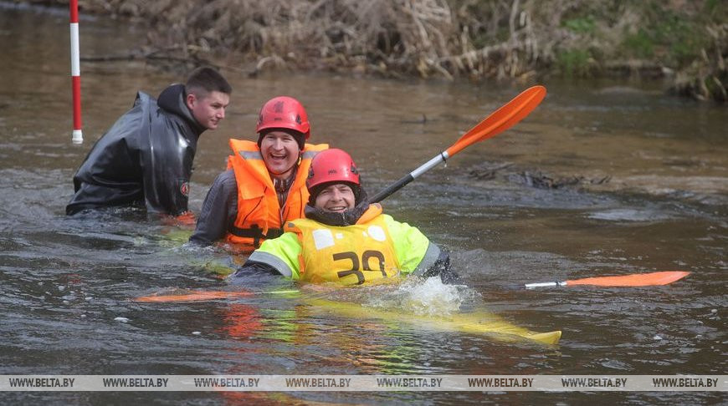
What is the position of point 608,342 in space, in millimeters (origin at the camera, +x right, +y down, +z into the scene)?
(1186, 675, 10867)

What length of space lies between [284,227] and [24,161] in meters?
8.32

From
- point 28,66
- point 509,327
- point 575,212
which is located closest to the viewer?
point 509,327

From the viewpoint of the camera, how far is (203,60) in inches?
1325

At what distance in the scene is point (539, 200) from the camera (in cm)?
1855

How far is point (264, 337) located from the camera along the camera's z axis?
10586mm

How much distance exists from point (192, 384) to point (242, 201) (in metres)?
4.46

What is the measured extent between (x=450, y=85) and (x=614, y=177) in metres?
12.0

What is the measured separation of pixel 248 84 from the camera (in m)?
31.0

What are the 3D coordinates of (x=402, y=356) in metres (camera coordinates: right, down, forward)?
(0.17, 0.69, 10.14)

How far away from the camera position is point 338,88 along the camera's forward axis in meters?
31.4

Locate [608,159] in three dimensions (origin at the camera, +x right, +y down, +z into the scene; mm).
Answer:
(2472, -435, 22656)

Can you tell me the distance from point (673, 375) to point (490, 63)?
24.4m

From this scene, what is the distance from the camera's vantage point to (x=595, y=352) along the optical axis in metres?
10.5

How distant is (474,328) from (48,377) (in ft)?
8.51

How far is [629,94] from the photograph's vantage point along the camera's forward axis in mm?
31953

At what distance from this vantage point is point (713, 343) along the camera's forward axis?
428 inches

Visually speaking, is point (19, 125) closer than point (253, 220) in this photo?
No

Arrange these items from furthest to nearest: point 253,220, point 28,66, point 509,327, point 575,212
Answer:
point 28,66 → point 575,212 → point 253,220 → point 509,327

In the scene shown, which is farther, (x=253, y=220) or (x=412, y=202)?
(x=412, y=202)

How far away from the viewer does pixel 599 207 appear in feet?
59.3

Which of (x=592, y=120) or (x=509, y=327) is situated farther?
(x=592, y=120)

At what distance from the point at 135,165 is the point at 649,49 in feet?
68.9
